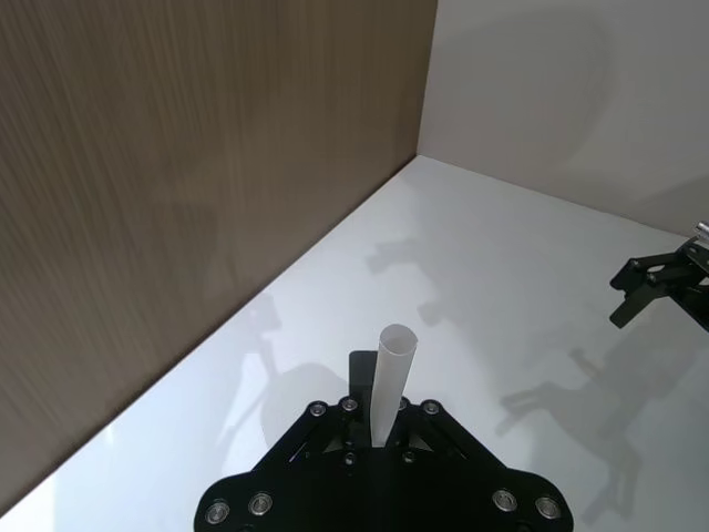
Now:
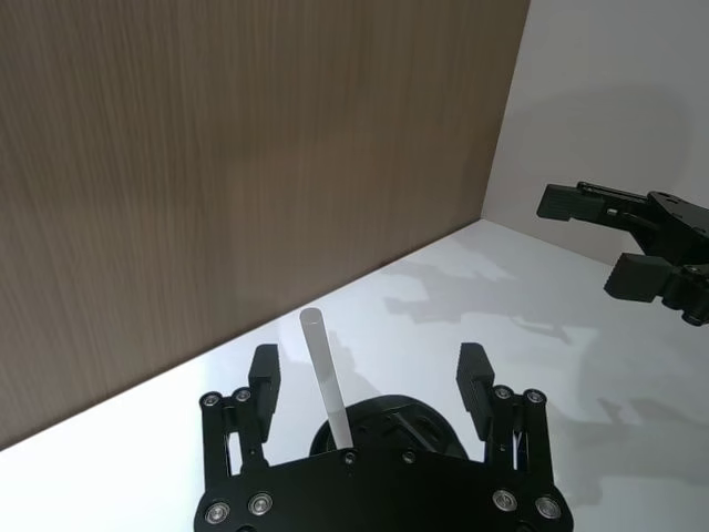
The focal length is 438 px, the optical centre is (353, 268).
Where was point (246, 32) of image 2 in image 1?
[141, 41]
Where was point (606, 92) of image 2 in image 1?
[534, 18]
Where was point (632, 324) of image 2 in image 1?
[567, 256]
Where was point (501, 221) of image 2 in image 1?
[436, 155]
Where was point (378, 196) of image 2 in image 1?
[315, 167]
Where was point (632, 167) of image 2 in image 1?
[561, 96]
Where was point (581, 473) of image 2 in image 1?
[535, 424]
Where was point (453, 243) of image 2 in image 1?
[394, 189]
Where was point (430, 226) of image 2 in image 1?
[370, 178]
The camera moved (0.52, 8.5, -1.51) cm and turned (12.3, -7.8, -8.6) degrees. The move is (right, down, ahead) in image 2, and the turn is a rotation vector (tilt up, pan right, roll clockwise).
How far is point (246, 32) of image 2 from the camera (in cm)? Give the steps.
In image 1: (141, 41)
Lens distortion: small
Without the rotation = (141, 41) rotated by (-12.3, 7.8, 8.6) degrees = (249, 137)
Shift in y = 137 - 32 = 105 px
Pixels from centre = 137 - 268 = -131 px
Depth = (focal length · move down - pixels from centre · move ahead) / shift = (438 · 8.5 - (-131) · (-1.51)) / 105 = (3723 - 197.81) / 105 = 3525.19 / 105 = 33.6 cm
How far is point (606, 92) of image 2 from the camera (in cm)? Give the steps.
In image 1: (534, 18)
Lens distortion: small
Without the rotation = (534, 18) rotated by (-12.3, 7.8, 8.6) degrees = (617, 150)
Shift in y = 150 - 92 = 58 px
Pixels from centre = 150 - 268 = -118 px
Depth = (focal length · move down - pixels from centre · move ahead) / shift = (438 · 8.5 - (-118) · (-1.51)) / 58 = (3723 - 178.18) / 58 = 3544.82 / 58 = 61.1 cm
